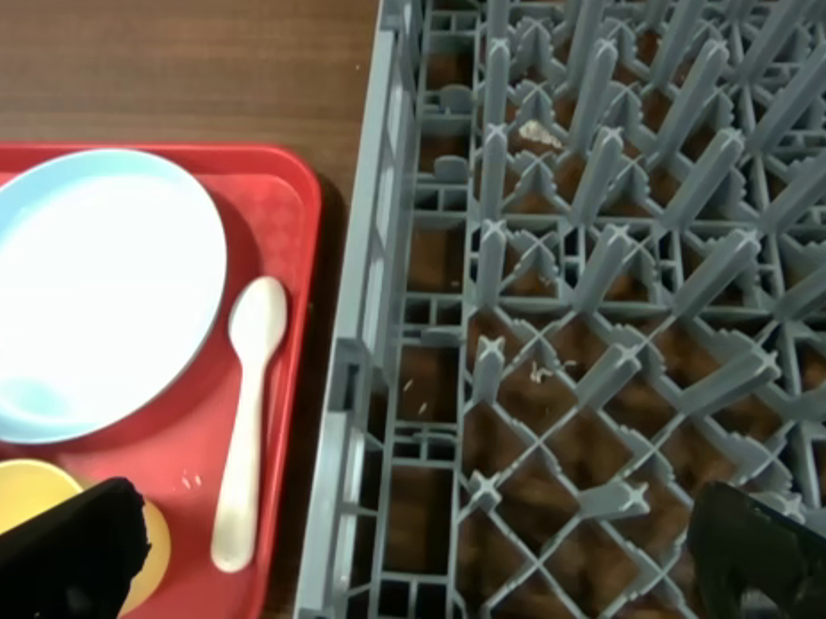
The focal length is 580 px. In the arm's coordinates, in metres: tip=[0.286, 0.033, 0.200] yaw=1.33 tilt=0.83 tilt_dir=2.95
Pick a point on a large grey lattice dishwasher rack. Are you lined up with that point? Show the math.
Large grey lattice dishwasher rack: pixel (618, 111)
Going straight down, the gripper lands at: (437, 530)
Gap right in the image ~ 0.111 m
Gap up in the image ~ 0.236 m
Image right, in the arm's axes = (cos(yaw), sin(yaw)) = (cos(1.33), sin(1.33)) = (0.238, 0.971)
Image up, in the arm's axes = (-sin(yaw), cos(yaw)) = (-0.971, 0.238)
Move = gap right * image right + gap up * image up = 0.111 * (0.238, 0.971) + 0.236 * (-0.971, 0.238) = (-0.203, 0.164) m
New position = tip + move = (0.286, 0.033) + (-0.203, 0.164) = (0.083, 0.197) m
Distance to move = sqrt((-0.203)**2 + 0.164**2) = 0.261 m
Lined up (within 0.02 m)? 0.261 >= 0.02, so no
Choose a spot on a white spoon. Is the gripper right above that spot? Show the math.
White spoon: pixel (256, 327)
Going straight down, the gripper lands at: (437, 530)
Gap right in the image ~ -0.102 m
Gap up in the image ~ 0.105 m
Image right, in the arm's axes = (cos(yaw), sin(yaw)) = (cos(1.33), sin(1.33)) = (0.238, 0.971)
Image up, in the arm's axes = (-sin(yaw), cos(yaw)) = (-0.971, 0.238)
Move = gap right * image right + gap up * image up = -0.102 * (0.238, 0.971) + 0.105 * (-0.971, 0.238) = (-0.126, -0.074) m
New position = tip + move = (0.286, 0.033) + (-0.126, -0.074) = (0.160, -0.041) m
Distance to move = sqrt((-0.126)**2 + (-0.074)**2) = 0.146 m
Lined up (within 0.02 m)? 0.146 >= 0.02, so no
